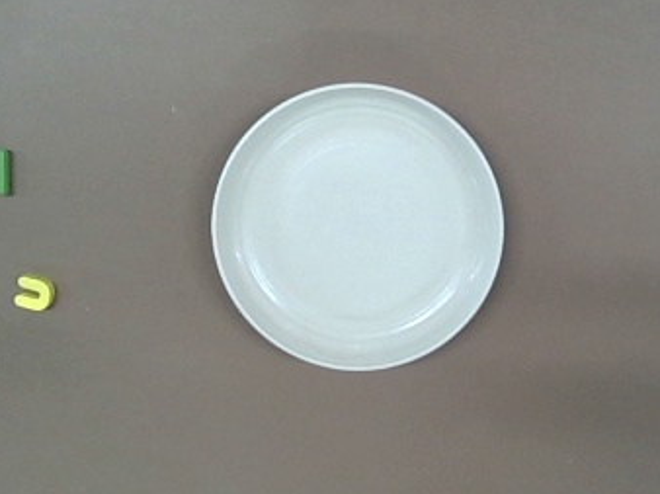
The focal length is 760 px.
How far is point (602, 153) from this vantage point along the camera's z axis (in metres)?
0.51

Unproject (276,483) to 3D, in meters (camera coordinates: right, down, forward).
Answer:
(-0.040, 0.181, 0.582)

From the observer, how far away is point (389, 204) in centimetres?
53.0

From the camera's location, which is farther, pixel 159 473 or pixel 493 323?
pixel 159 473

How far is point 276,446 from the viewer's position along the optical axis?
1.891ft

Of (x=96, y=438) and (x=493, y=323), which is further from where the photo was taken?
(x=96, y=438)

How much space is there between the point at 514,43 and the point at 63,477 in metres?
0.46

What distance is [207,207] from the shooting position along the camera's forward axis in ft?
1.79

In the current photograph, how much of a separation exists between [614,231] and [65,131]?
393 millimetres

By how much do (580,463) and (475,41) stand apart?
321 millimetres

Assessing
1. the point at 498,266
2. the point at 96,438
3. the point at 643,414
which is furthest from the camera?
the point at 96,438

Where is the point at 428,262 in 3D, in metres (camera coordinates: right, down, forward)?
(0.071, 0.011, 0.535)

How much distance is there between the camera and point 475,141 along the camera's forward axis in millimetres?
521

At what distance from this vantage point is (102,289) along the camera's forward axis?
0.56 m

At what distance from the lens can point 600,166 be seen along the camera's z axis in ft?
1.69

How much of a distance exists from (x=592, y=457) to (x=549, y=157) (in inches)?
9.07

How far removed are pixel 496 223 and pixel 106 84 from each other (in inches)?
11.21

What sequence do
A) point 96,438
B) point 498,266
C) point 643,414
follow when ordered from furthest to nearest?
point 96,438 → point 643,414 → point 498,266

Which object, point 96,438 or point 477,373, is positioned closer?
point 477,373

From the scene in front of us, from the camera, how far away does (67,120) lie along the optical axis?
0.54 meters

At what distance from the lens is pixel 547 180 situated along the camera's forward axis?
0.52 m

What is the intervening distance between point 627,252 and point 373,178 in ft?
0.62

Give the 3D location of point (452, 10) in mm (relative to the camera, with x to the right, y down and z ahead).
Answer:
(83, -160, 506)
